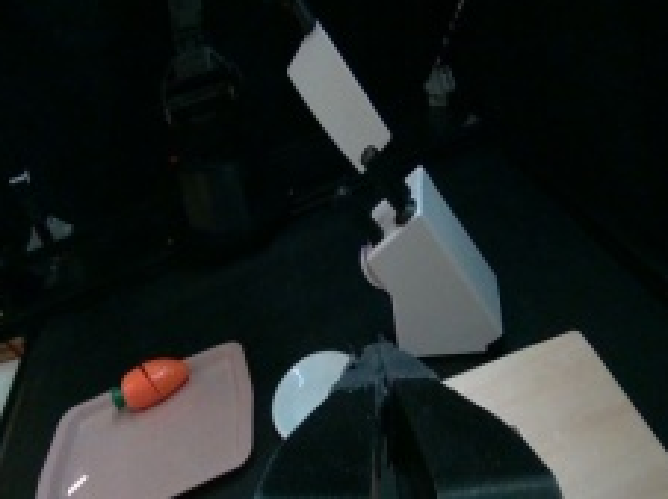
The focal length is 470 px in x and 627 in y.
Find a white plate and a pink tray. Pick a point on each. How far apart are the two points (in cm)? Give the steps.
White plate: pixel (308, 382), depth ≈ 50.0 cm
Pink tray: pixel (107, 467), depth ≈ 49.0 cm
Gap across the image ≈ 22.4 cm
Depth gap = 50.0 − 49.0 = 1.0 cm
Straight-line distance = √(gap across the image² + depth gap²) = √(22.4² + 1.0²) = 22.4 cm
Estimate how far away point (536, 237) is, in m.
0.603
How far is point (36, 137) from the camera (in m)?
0.910
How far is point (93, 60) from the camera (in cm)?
85.6
